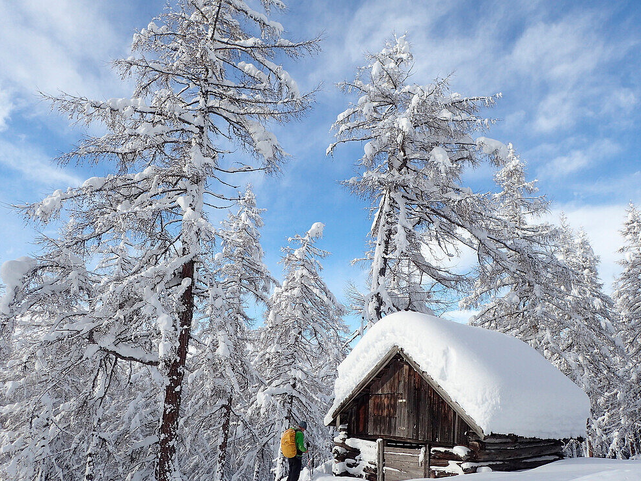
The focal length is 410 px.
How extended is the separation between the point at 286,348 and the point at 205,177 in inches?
343

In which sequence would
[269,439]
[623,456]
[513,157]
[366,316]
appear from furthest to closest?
[623,456] > [513,157] > [269,439] > [366,316]

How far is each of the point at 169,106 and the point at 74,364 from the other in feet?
24.3

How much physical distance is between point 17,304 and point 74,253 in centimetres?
183

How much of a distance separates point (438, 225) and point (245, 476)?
1572cm

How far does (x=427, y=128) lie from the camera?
14.6 metres

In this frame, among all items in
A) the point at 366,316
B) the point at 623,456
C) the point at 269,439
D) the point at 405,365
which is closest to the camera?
the point at 405,365

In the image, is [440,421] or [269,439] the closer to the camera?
[440,421]

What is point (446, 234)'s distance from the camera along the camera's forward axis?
14734 millimetres

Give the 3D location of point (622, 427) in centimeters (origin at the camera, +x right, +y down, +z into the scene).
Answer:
(1679, 1039, 2251)

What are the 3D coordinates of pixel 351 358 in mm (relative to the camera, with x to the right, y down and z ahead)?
(922, 3464, 12029)

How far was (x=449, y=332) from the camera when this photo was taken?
10.4 metres

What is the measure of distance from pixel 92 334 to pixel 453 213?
1183 centimetres

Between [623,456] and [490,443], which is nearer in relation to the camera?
[490,443]

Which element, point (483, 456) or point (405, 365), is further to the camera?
point (405, 365)

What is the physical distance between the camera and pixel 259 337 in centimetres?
1930

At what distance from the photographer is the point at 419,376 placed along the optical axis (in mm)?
10817

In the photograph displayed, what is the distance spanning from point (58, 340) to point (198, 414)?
9748 millimetres

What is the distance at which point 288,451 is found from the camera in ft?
33.1

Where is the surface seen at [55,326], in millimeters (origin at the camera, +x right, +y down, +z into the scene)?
(-7142, 2323, 11167)

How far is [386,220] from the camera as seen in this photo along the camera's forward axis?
14615mm

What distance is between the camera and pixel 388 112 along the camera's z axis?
15032 millimetres

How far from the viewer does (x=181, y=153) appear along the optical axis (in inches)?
494
